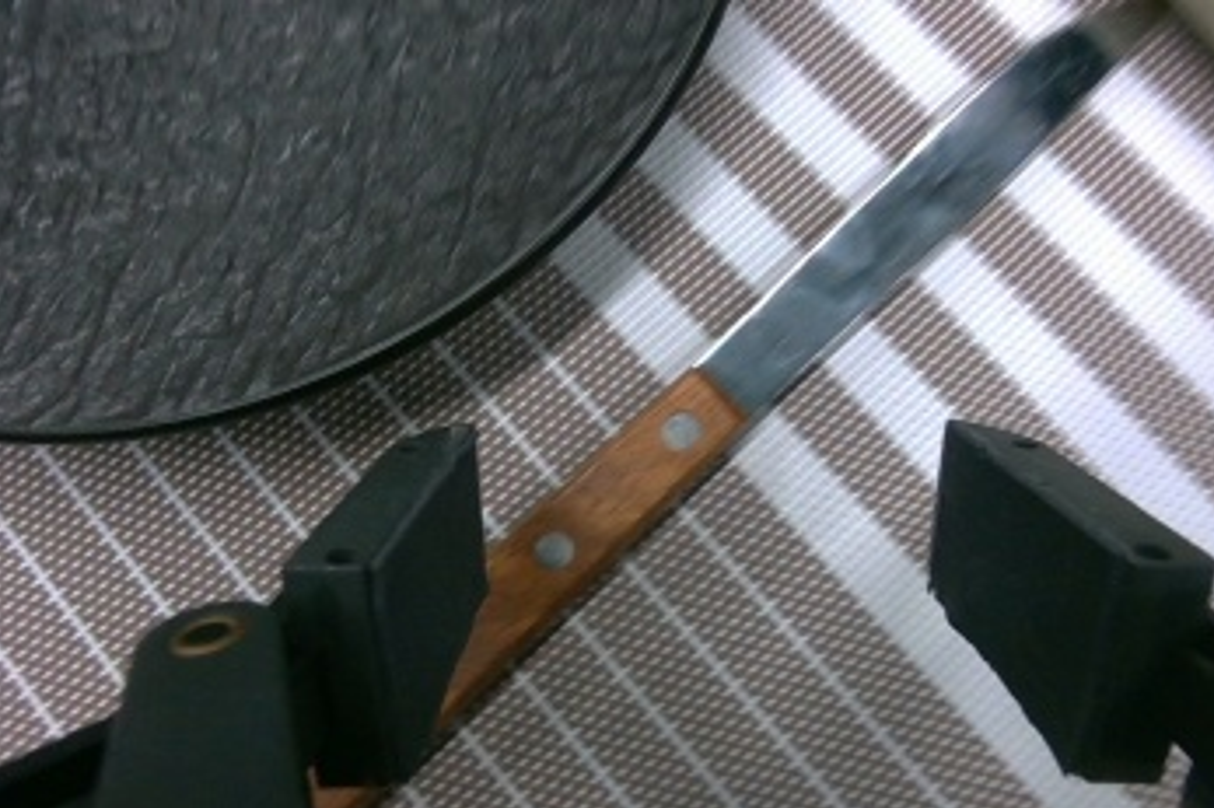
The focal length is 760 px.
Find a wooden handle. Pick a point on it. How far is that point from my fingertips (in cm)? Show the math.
Where the fingertips would meet: pixel (715, 470), depth ~ 11.4 cm
Wooden handle: pixel (551, 561), depth ~ 12.7 cm
Forward = object depth - fingertip depth = 12.7 - 11.4 = 1.3 cm
Right of the fingertips ~ -2.6 cm
Down from the fingertips ~ 1.6 cm
Total distance = sqrt(forward**2 + right**2 + down**2) = sqrt(1.3**2 + (-2.6)**2 + 1.6**2) = 3.3 cm
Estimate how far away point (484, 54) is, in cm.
13.4
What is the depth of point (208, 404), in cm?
11.6
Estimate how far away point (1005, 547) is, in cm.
8.4
